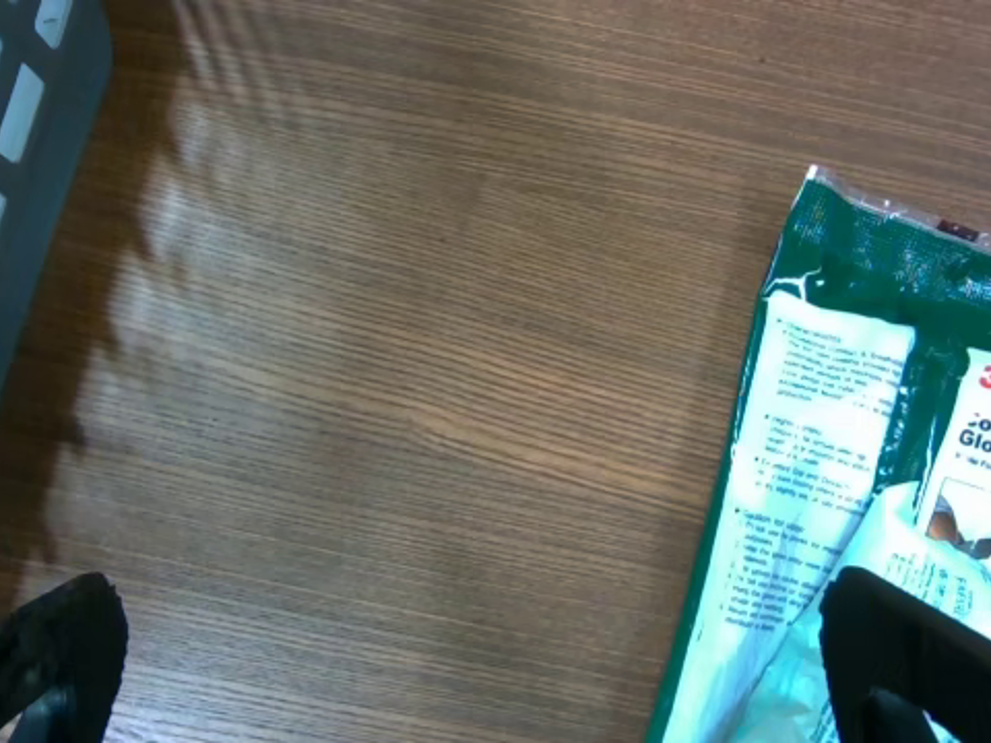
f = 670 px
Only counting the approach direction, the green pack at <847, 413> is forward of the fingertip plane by 13 cm.
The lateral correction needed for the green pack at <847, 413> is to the right.
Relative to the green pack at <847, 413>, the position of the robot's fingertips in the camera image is lower.
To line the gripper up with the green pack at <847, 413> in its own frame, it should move 13 cm right and 4 cm down.
